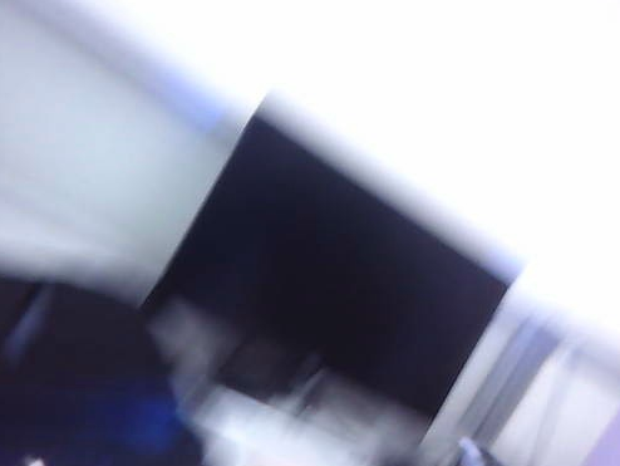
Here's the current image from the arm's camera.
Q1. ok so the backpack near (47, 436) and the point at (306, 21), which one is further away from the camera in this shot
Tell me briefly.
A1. I'd go with the point at (306, 21).

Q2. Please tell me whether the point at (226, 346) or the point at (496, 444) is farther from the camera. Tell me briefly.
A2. The more distant is the point at (496, 444).

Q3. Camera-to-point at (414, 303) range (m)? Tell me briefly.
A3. Depth: 0.915 m.

